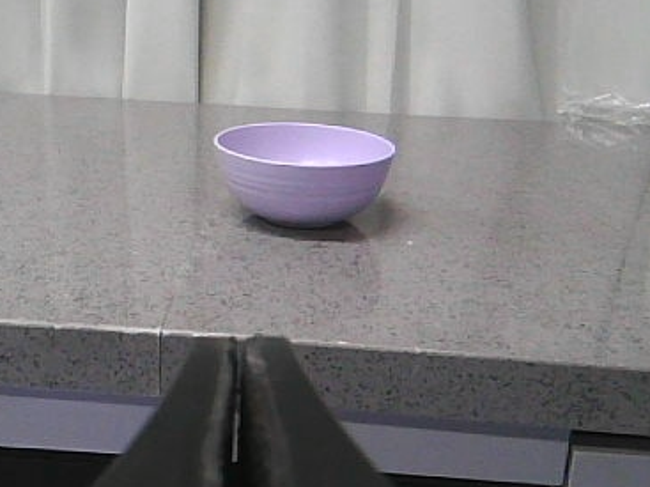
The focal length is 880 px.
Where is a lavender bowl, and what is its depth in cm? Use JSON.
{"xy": [300, 174], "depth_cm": 59.0}
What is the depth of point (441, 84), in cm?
107.3
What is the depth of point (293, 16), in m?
1.06
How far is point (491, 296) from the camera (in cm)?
53.5
